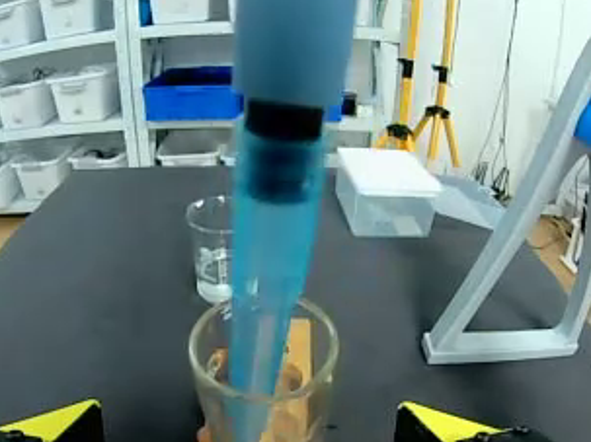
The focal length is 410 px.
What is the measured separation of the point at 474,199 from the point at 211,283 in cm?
39.5

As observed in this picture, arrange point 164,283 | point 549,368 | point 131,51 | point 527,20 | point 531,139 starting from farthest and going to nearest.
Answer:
point 531,139, point 527,20, point 131,51, point 164,283, point 549,368

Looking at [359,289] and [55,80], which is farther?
[55,80]

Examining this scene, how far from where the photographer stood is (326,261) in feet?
1.425

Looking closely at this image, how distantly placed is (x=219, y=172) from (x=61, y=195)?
9.87 inches

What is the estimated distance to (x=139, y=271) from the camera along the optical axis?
0.400 metres

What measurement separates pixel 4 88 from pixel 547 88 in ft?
10.217

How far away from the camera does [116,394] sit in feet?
0.867

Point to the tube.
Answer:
(264, 386)

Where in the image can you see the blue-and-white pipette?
(293, 4)

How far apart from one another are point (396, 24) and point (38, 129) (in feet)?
6.141

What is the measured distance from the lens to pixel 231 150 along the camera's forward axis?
1952 mm

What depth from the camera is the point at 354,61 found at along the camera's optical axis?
83.97 inches

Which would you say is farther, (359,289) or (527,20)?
(527,20)

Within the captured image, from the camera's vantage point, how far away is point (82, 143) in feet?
6.636

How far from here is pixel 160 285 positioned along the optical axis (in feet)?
1.257

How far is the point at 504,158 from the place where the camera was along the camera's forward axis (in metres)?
2.419

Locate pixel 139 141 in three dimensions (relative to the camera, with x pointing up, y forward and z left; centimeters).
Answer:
(37.7, 175.7, 69.9)

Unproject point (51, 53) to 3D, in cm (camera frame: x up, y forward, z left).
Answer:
(98.8, 188.3, 132.5)
